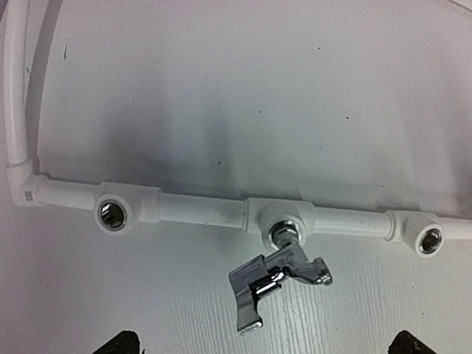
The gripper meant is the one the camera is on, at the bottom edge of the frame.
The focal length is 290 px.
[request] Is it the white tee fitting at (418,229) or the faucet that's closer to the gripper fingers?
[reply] faucet
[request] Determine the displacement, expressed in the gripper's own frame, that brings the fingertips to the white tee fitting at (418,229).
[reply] right by 14.8 cm, down by 5.1 cm and forward by 16.3 cm
